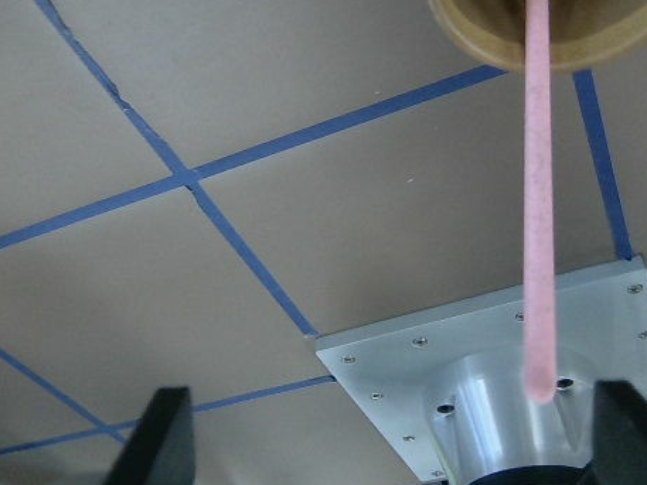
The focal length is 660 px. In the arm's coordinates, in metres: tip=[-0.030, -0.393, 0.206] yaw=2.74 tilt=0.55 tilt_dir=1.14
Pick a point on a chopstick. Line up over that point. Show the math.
Chopstick: pixel (538, 130)
Going straight down, the gripper lands at: (366, 10)
Gap right in the image ~ 0.041 m
Gap up in the image ~ 0.040 m, ignoring height (the point only appears below the landing spot because of the viewpoint)
Image right, in the arm's axes = (cos(yaw), sin(yaw)) = (cos(2.74), sin(2.74)) = (-0.920, 0.391)
Image up, in the arm's axes = (-sin(yaw), cos(yaw)) = (-0.391, -0.920)
Move = gap right * image right + gap up * image up = 0.041 * (-0.920, 0.391) + 0.040 * (-0.391, -0.920) = (-0.053, -0.021) m
Target = tip + move = (-0.030, -0.393) + (-0.053, -0.021) = (-0.083, -0.414) m
Distance to move = sqrt((-0.053)**2 + (-0.021)**2) = 0.057 m
Lined up before moving (within 0.02 m)? 0.057 >= 0.02, so no
